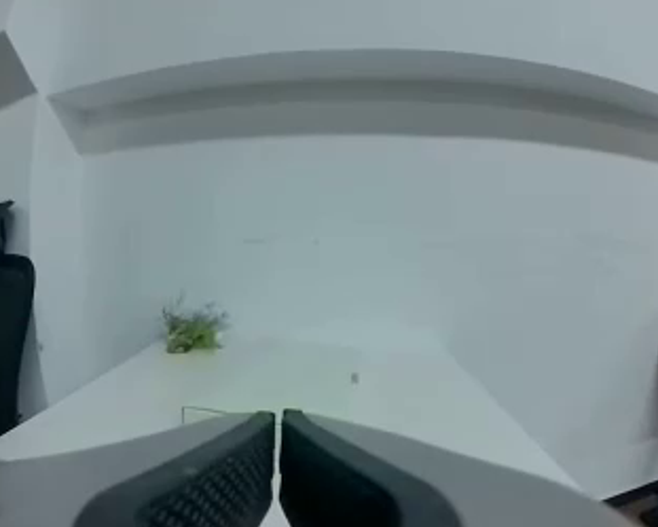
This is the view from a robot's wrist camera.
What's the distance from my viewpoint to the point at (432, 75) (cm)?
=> approx. 77.1 cm
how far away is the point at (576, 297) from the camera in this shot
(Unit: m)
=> approx. 0.859 m
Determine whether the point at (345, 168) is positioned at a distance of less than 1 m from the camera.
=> yes
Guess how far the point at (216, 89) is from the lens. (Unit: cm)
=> approx. 80.7 cm
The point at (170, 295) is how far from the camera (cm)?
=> approx. 85.0 cm
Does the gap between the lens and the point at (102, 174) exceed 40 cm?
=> yes
